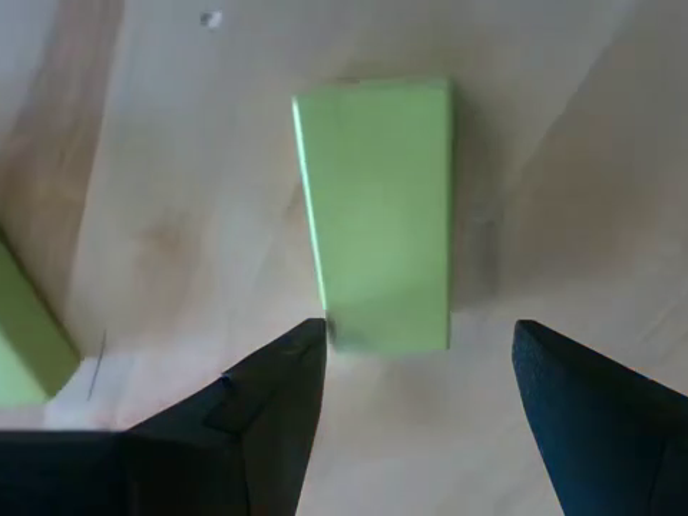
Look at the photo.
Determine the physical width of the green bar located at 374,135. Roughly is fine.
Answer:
About 3 centimeters.
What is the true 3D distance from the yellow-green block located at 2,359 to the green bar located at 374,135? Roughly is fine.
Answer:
About 11 centimeters, straight-line.
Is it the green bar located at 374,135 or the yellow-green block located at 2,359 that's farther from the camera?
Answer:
The yellow-green block.
